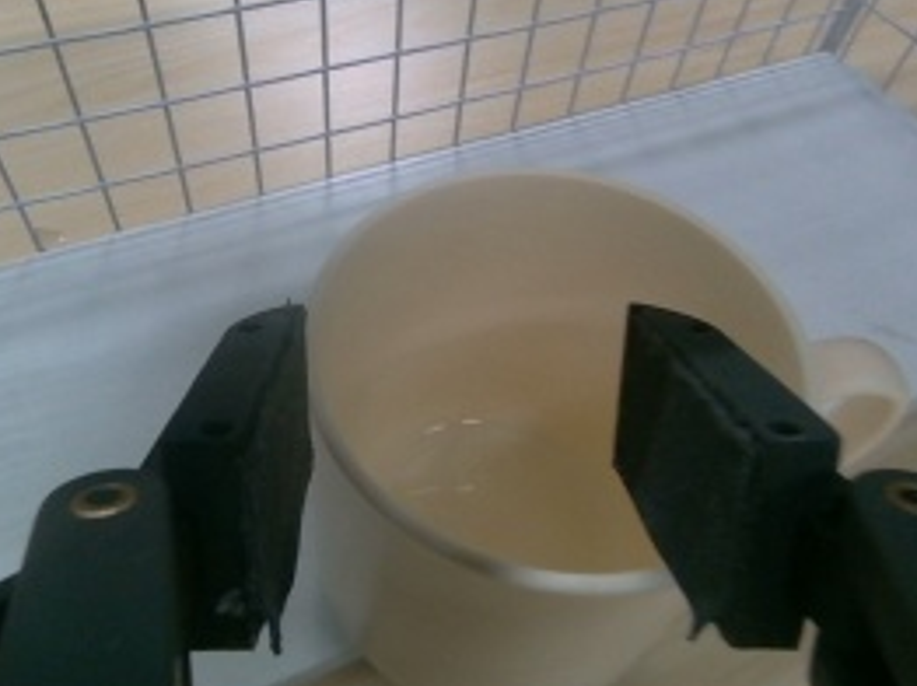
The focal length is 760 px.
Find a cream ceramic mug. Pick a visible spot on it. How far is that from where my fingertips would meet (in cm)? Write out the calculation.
Where the fingertips would meet: at (457, 369), depth ≈ 11.4 cm
Cream ceramic mug: at (481, 407), depth ≈ 20.7 cm
Forward = object depth - fingertip depth = 20.7 - 11.4 = 9.3 cm
Right of the fingertips ≈ 1.5 cm
Down from the fingertips ≈ 1.7 cm
Distance = √(forward² + right² + down²) = √(9.3² + 1.5² + 1.7²) = 9.6 cm
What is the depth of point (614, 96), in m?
0.331
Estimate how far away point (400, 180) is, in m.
0.279
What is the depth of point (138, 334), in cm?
23.2
